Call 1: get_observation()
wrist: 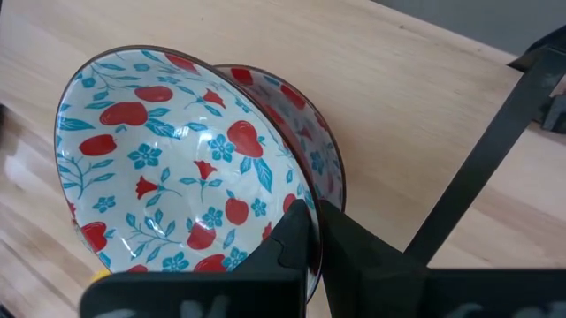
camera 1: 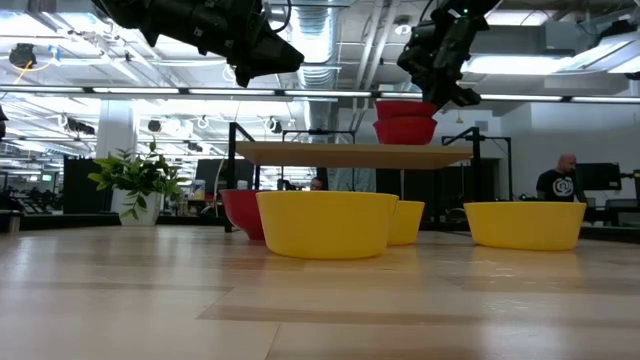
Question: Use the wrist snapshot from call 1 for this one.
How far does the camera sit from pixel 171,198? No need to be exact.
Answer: About 16 cm

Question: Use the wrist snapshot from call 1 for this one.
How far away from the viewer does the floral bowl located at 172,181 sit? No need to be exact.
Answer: About 16 cm

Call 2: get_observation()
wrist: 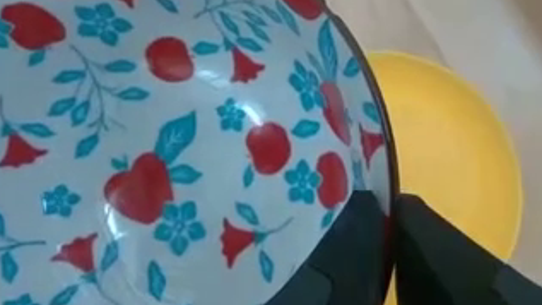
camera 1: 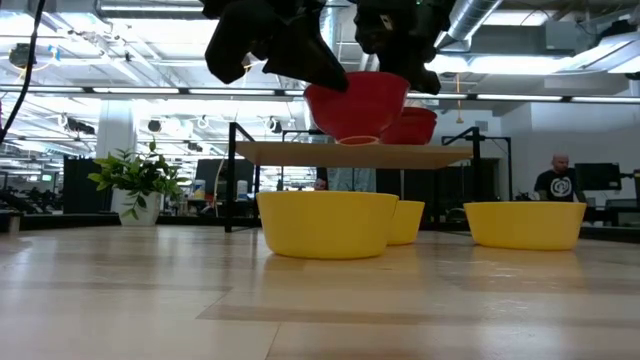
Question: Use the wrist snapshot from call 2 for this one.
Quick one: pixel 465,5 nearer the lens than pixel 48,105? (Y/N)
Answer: N

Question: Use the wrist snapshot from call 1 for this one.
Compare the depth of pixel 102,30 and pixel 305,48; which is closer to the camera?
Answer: Pixel 305,48

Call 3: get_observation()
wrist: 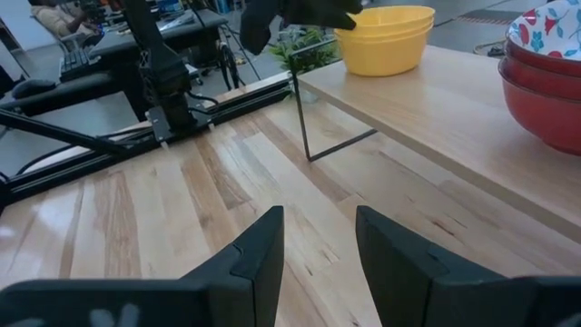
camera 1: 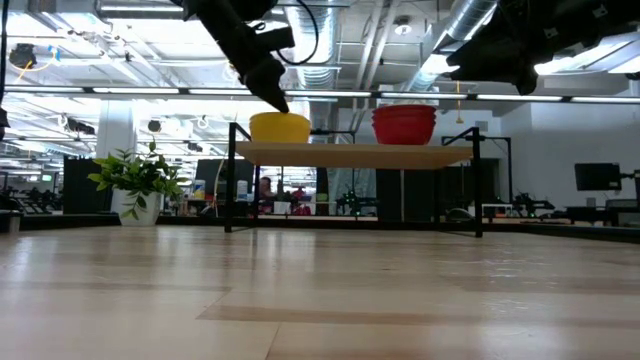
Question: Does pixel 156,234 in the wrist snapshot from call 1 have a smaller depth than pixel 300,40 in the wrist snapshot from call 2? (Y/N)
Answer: N

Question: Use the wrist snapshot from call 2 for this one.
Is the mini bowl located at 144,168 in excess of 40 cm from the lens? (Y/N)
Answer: N

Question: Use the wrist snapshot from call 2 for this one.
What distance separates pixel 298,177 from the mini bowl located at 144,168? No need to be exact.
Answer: About 4 cm

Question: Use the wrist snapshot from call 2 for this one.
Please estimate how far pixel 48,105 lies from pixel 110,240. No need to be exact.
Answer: About 4 cm

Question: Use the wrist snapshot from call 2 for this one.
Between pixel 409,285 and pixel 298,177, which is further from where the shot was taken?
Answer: Pixel 298,177

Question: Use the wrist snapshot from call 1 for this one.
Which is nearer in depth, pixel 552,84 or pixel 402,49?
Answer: Pixel 552,84

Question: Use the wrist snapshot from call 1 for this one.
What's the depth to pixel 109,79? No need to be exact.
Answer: About 12 cm

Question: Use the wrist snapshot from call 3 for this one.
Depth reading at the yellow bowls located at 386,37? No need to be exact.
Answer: About 33 cm

